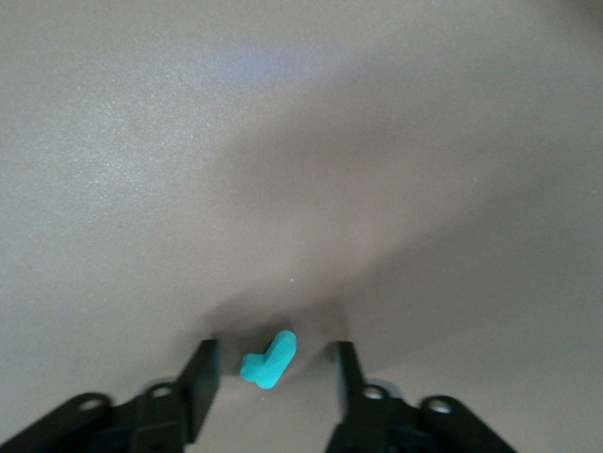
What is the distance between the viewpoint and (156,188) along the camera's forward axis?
0.14 metres

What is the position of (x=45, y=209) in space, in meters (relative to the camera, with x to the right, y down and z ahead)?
(-0.102, -0.007, 0.142)

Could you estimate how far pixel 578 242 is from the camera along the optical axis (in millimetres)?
144

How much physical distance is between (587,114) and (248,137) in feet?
0.41

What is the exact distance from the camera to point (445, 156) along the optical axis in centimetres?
13.7

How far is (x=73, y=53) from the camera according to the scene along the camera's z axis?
0.13m

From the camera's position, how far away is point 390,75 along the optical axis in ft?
0.43

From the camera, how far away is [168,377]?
16.0cm

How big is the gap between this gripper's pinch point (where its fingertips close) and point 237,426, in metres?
0.04

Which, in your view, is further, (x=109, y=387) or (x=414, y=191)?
(x=109, y=387)

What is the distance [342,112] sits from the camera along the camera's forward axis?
0.13 metres

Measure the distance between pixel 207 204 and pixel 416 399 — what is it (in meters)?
0.12

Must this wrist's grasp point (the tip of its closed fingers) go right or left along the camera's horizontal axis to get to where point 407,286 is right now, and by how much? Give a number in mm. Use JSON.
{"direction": "right", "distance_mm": 53}

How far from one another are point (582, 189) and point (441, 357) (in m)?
0.09

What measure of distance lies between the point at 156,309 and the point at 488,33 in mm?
164

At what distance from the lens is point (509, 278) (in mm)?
148

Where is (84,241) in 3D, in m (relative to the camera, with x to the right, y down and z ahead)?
(-0.088, 0.005, 0.145)

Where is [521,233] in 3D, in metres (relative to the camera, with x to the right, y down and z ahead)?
(0.086, 0.002, 0.143)

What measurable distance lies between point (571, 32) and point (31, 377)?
0.26 m

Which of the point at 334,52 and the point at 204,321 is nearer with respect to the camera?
the point at 334,52

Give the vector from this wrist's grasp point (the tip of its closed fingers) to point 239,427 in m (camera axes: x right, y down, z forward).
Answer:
(-0.018, 0.031, 0.002)

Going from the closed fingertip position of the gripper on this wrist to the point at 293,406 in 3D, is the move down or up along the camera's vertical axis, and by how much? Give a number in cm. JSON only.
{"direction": "down", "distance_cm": 2.0}

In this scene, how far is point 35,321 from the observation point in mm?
154
